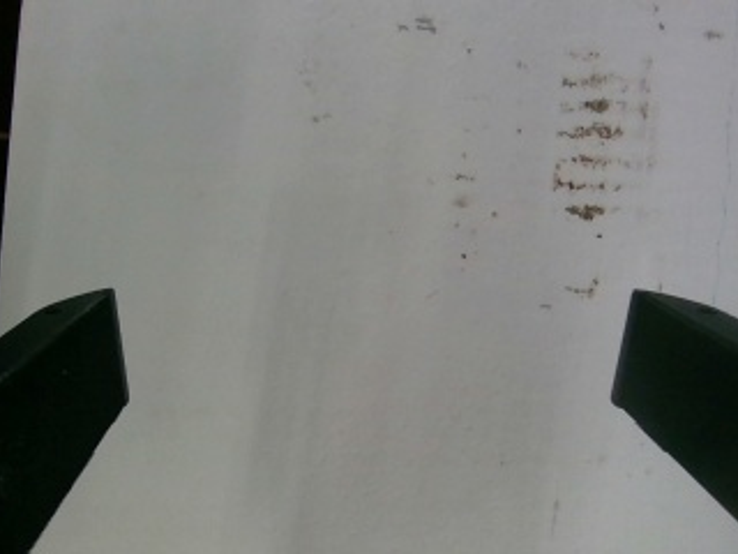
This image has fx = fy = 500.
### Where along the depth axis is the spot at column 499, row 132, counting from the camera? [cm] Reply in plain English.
Looks like 21.5 cm.

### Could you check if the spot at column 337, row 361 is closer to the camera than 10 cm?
No

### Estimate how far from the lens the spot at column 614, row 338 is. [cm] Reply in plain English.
Looks like 22.5 cm.

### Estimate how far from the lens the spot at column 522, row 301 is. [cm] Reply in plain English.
Estimated at 21.8 cm.

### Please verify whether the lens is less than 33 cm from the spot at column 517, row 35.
Yes

